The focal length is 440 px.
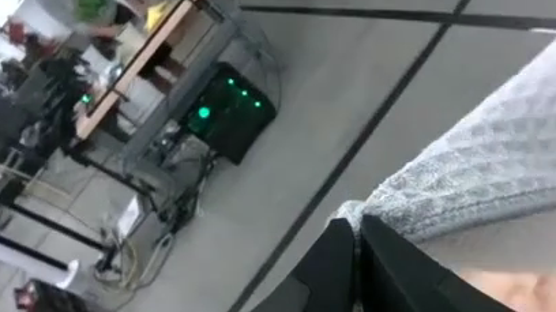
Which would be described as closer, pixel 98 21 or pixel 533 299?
pixel 533 299

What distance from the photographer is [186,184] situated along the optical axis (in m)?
3.209

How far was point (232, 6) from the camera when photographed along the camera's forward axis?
313.5 cm

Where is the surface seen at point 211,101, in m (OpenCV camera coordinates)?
(-0.410, -0.343, 2.833)

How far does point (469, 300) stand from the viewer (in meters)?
0.062

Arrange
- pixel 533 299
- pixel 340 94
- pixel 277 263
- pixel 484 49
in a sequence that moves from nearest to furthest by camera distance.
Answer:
pixel 533 299 < pixel 484 49 < pixel 277 263 < pixel 340 94

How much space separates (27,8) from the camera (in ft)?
9.981

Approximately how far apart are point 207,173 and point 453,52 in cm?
185.8

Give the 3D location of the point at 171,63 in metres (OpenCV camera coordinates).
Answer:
(-0.691, -0.604, 2.945)

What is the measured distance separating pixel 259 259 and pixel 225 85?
115.3 cm

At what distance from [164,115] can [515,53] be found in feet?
6.744

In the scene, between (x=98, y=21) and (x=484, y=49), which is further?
(x=98, y=21)

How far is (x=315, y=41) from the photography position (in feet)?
10.324

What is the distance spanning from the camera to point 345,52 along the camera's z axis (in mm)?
2772

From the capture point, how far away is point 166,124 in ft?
9.591

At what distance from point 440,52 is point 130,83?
177.2 centimetres

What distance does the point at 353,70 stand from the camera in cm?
259.7

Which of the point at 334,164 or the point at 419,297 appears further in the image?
the point at 334,164

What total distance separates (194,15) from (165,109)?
2.054 feet

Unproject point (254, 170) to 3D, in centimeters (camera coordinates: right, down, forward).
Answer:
(-14.3, 9.4, 278.0)

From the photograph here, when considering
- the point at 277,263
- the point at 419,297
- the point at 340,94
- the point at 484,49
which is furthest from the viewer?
the point at 340,94

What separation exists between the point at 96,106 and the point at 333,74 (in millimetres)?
1446

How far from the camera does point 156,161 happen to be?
3.141m
